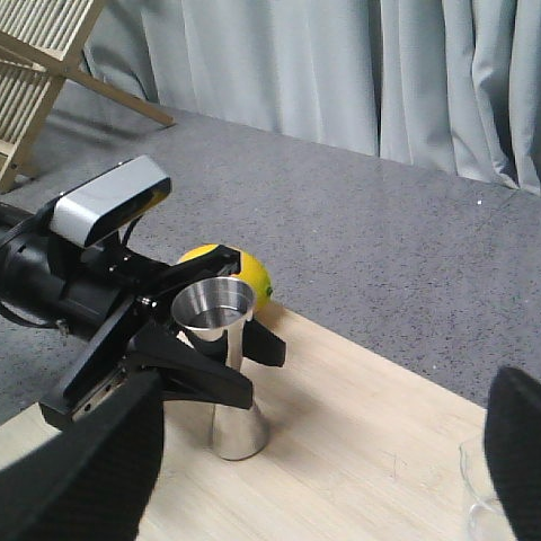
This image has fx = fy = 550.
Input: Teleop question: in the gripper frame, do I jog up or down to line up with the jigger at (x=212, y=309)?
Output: down
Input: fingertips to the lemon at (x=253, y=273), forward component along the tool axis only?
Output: ~31.6 cm
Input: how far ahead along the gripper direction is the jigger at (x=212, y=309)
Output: ~19.6 cm
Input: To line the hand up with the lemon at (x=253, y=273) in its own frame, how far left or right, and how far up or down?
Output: left: 6.1 cm / down: 9.7 cm
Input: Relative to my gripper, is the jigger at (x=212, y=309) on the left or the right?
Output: left
